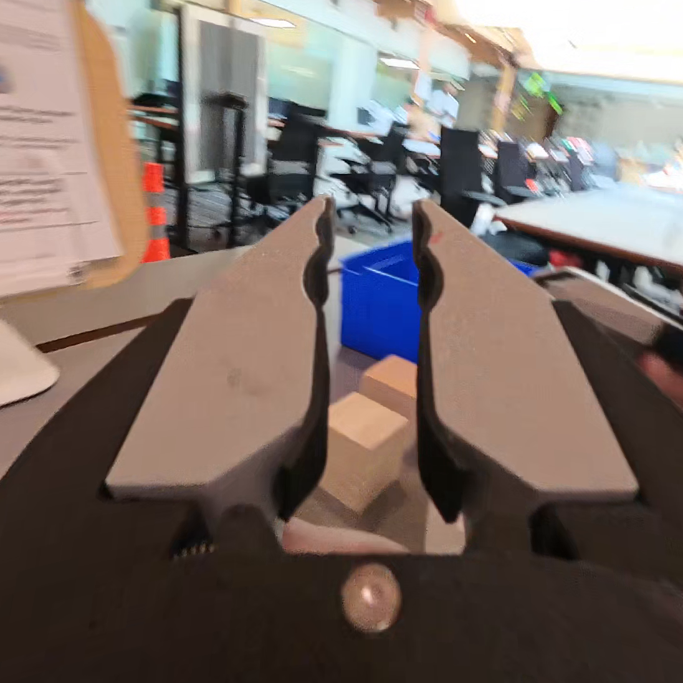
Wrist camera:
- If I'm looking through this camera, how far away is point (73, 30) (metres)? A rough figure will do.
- 0.38 m
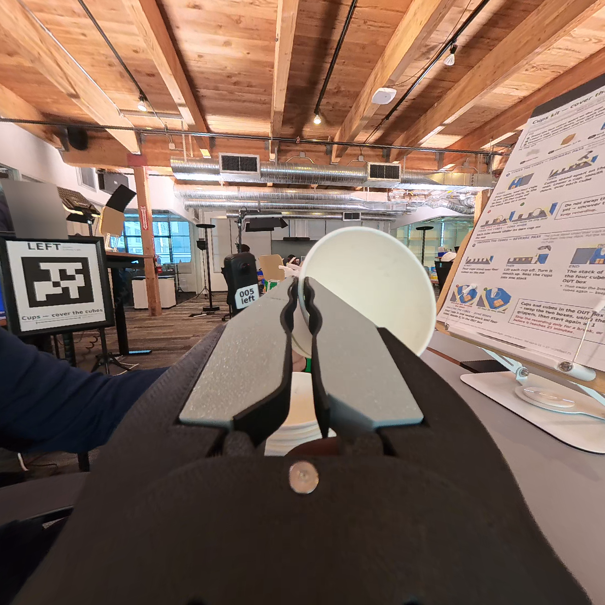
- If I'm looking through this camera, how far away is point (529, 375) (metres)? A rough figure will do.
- 0.52 m
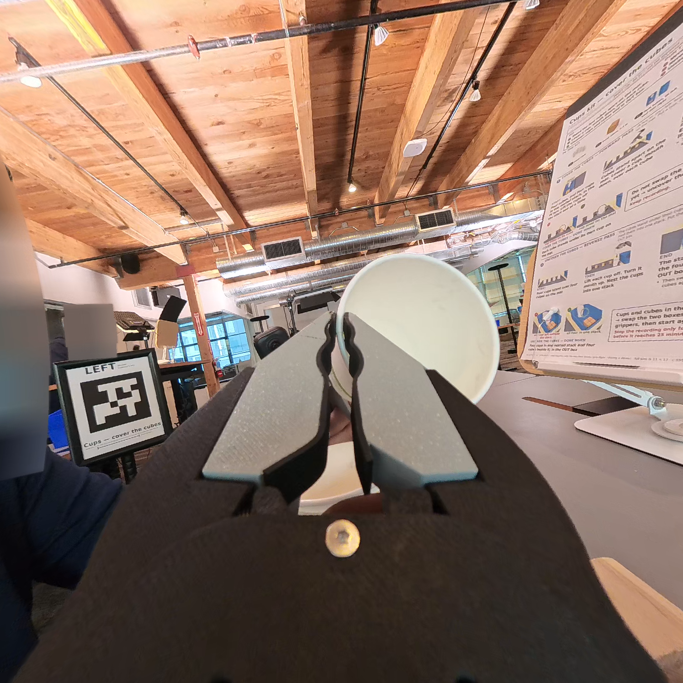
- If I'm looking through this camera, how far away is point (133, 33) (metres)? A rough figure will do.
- 2.01 m
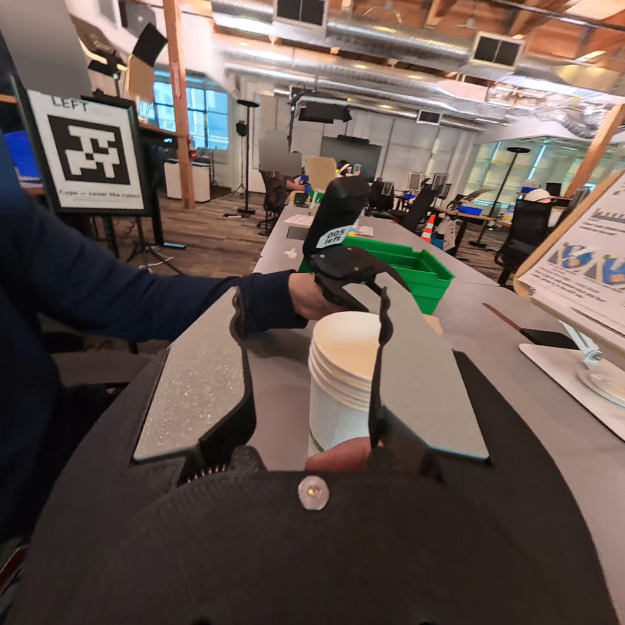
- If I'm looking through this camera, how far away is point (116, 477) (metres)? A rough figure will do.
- 0.06 m
